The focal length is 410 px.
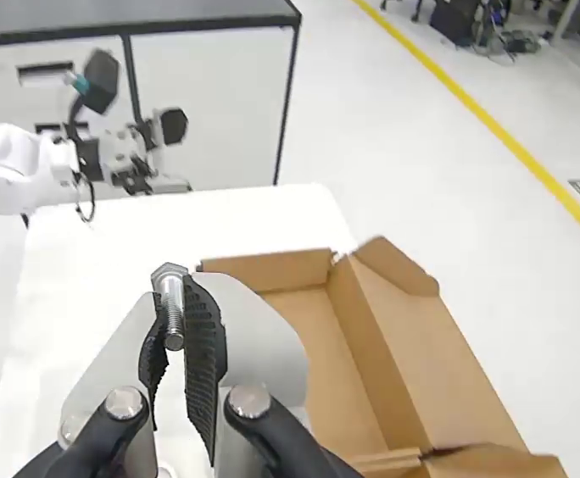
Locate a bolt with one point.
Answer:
[167, 297]

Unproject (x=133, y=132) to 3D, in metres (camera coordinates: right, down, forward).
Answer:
(-0.205, -0.137, 0.520)

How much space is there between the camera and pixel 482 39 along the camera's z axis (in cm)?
352.1

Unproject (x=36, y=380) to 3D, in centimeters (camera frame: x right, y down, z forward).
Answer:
(-34.9, 19.2, 48.7)

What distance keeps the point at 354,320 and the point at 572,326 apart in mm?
1417

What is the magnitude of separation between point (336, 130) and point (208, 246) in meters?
1.853

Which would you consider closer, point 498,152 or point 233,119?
point 233,119

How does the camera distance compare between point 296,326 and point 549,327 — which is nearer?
point 296,326

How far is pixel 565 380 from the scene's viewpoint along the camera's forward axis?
4.809ft

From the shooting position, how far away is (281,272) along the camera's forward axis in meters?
0.652

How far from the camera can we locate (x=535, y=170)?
2.367 m

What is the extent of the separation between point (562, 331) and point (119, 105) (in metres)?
1.680

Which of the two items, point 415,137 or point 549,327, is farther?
point 415,137

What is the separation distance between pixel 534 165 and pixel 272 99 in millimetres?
1879

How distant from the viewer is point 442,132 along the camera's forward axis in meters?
2.538

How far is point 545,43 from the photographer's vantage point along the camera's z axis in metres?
3.713

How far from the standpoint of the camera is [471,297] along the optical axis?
1.682 meters

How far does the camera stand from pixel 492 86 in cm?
304.7
